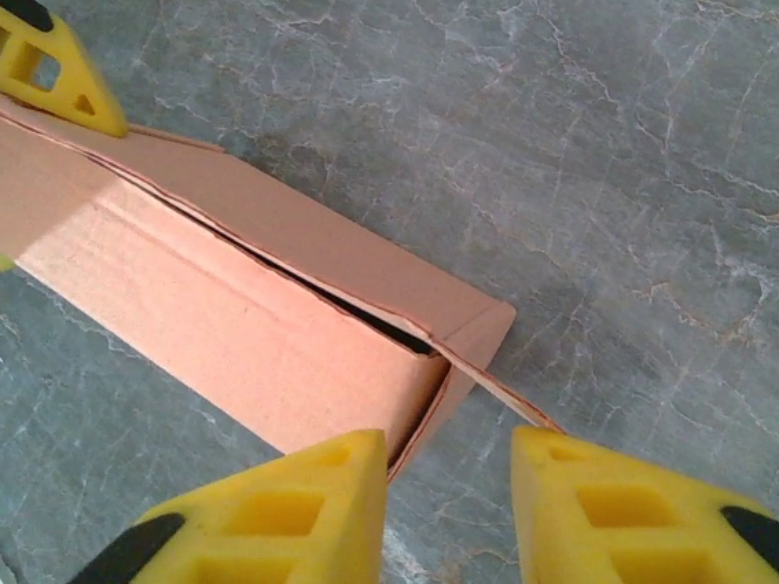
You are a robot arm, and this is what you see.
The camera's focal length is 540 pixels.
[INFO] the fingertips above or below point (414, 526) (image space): Above
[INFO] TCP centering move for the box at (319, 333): Left 2.8 cm and up 0.3 cm
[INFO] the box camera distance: 12.0 cm
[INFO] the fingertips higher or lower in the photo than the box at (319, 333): Lower
